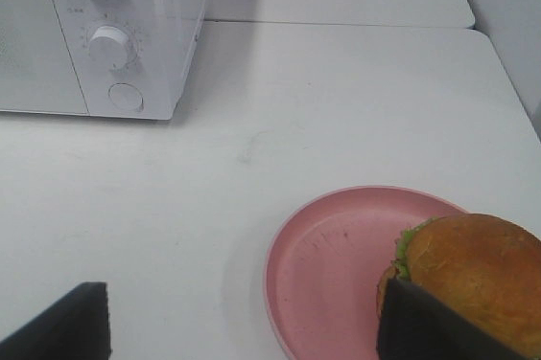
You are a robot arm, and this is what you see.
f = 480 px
How far in front of the tool tip does the pink plate @ x=329, y=277 sit along the tool axis, ignoring sideways offset (mm)?
Answer:
253 mm.
Project the fingertip-to-burger @ x=479, y=267 vector onto the approach axis: how long is it (mm)?
Answer:
157 mm.
If you want to line up with the burger @ x=479, y=267, is it a left or a right move?
Answer:
Right.
Side offset from my fingertips to the pink plate @ x=329, y=277 (mm)?
Answer:
Right: 78 mm.
